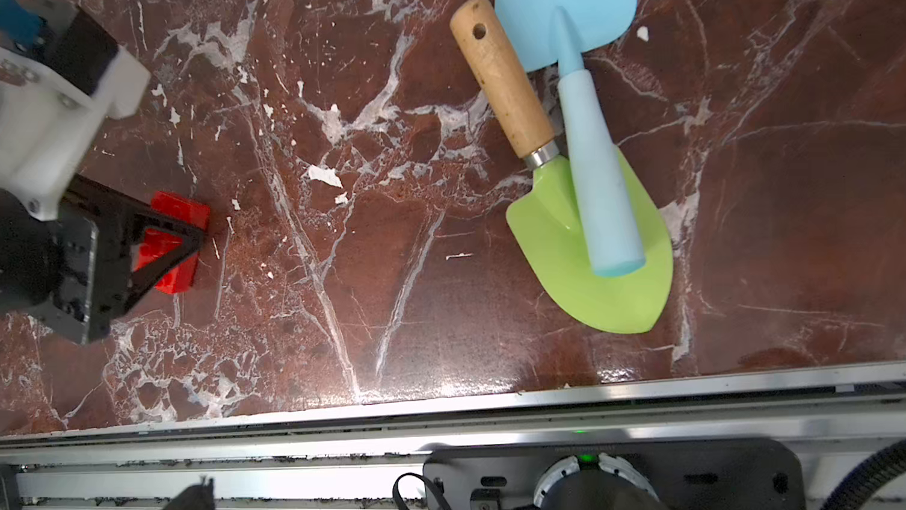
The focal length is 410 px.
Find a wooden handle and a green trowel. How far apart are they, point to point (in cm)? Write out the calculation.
Wooden handle: at (477, 27), depth ≈ 21.0 cm
Green trowel: at (613, 304), depth ≈ 22.5 cm
Gap in the image plane ≈ 15.6 cm
Depth gap = 22.5 − 21.0 = 1.5 cm
Straight-line distance = √(gap in the image plane² + depth gap²) = √(15.6² + 1.5²) = 15.7 cm
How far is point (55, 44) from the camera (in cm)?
18.6
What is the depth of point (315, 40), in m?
0.273
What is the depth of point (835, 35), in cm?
19.7
